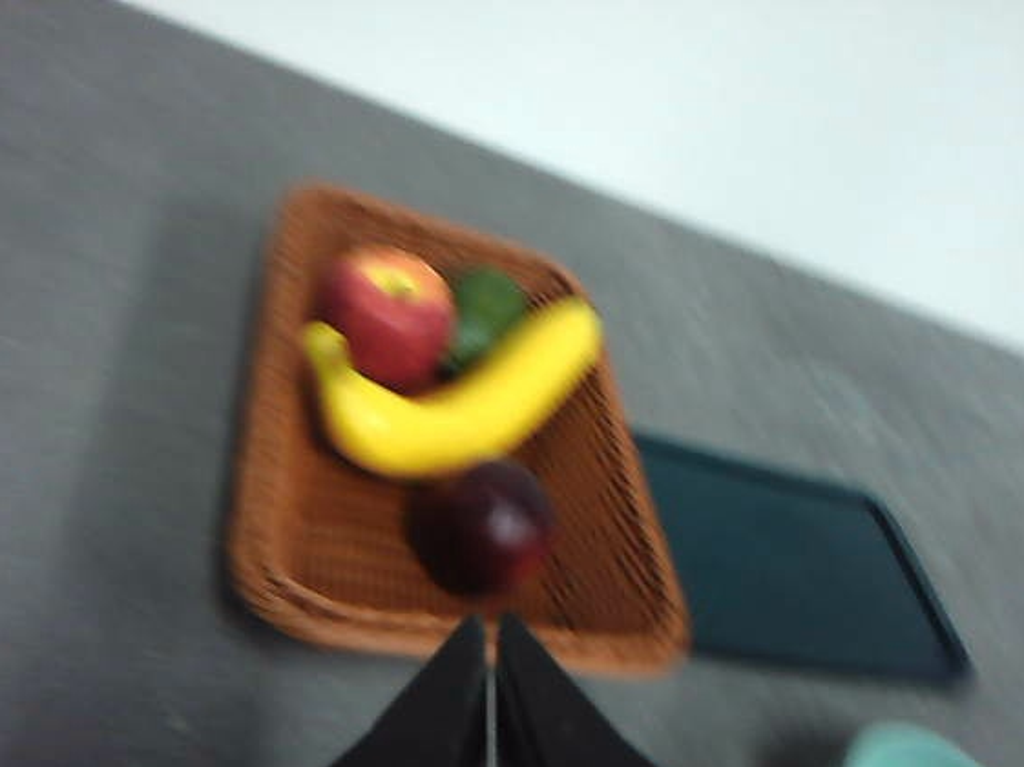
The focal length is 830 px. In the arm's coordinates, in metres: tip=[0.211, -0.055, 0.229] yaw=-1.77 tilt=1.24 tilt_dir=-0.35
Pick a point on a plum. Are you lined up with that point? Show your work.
Plum: at (479, 526)
Spot straight below the gripper: below the picture
Error right in the picture ≈ 0.057 m
Error up in the picture ≈ 0.170 m
Picture right, in the arm's axes = (cos(yaw), sin(yaw)) = (cos(-1.77), sin(-1.77)) = (-0.198, -0.980)
Picture up, in the arm's axes = (-sin(yaw), cos(yaw)) = (0.980, -0.198)
Move = error right * picture right + error up * picture up = 0.057 * (-0.198, -0.980) + 0.170 * (0.980, -0.198) = (0.155, -0.090) m
Target = tip + move = (0.211, -0.055) + (0.155, -0.090) = (0.366, -0.145) m
Length of the move = sqrt(0.155^2 + (-0.090)^2) = 0.179 m
Lined up (within 0.02 m)? 0.179 >= 0.02, so no
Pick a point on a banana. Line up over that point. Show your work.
Banana: at (451, 408)
Spot straight below the gripper: below the picture
Error right in the picture ≈ 0.041 m
Error up in the picture ≈ 0.243 m
Picture right, in the arm's axes = (cos(yaw), sin(yaw)) = (cos(-1.77), sin(-1.77)) = (-0.198, -0.980)
Picture up, in the arm's axes = (-sin(yaw), cos(yaw)) = (0.980, -0.198)
Move = error right * picture right + error up * picture up = 0.041 * (-0.198, -0.980) + 0.243 * (0.980, -0.198) = (0.230, -0.088) m
Target = tip + move = (0.211, -0.055) + (0.230, -0.088) = (0.441, -0.143) m
Length of the move = sqrt(0.230^2 + (-0.088)^2) = 0.246 m
Lined up already (within 0.02 m)? 0.246 >= 0.02, so no
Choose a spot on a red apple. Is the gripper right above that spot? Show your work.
Red apple: at (389, 311)
Spot straight below the gripper: below the picture
Error right in the picture ≈ -0.002 m
Error up in the picture ≈ 0.266 m
Picture right, in the arm's axes = (cos(yaw), sin(yaw)) = (cos(-1.77), sin(-1.77)) = (-0.198, -0.980)
Picture up, in the arm's axes = (-sin(yaw), cos(yaw)) = (0.980, -0.198)
Move = error right * picture right + error up * picture up = -0.002 * (-0.198, -0.980) + 0.266 * (0.980, -0.198) = (0.261, -0.051) m
Target = tip + move = (0.211, -0.055) + (0.261, -0.051) = (0.472, -0.106) m
Length of the move = sqrt(0.261^2 + (-0.051)^2) = 0.266 m
Lined up (within 0.02 m)? 0.266 >= 0.02, so no
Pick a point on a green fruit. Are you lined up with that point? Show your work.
Green fruit: at (488, 302)
Spot straight below the gripper: below the picture
Error right in the picture ≈ 0.053 m
Error up in the picture ≈ 0.324 m
Picture right, in the arm's axes = (cos(yaw), sin(yaw)) = (cos(-1.77), sin(-1.77)) = (-0.198, -0.980)
Picture up, in the arm's axes = (-sin(yaw), cos(yaw)) = (0.980, -0.198)
Move = error right * picture right + error up * picture up = 0.053 * (-0.198, -0.980) + 0.324 * (0.980, -0.198) = (0.307, -0.116) m
Target = tip + move = (0.211, -0.055) + (0.307, -0.116) = (0.518, -0.171) m
Length of the move = sqrt(0.307^2 + (-0.116)^2) = 0.328 m
Lined up (within 0.02 m)? 0.328 >= 0.02, so no
